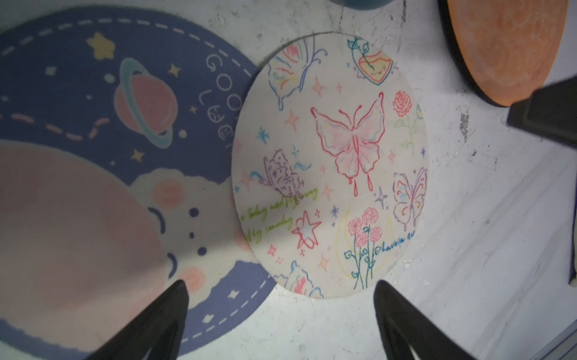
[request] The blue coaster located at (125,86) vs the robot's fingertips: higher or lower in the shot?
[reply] Higher
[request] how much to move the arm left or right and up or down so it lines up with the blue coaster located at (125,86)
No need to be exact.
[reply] Left 3 in / up 3 in
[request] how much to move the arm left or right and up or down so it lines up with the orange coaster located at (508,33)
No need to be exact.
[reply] Right 9 in / up 5 in
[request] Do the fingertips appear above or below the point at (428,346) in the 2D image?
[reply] Above
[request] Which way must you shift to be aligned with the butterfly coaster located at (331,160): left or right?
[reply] Right
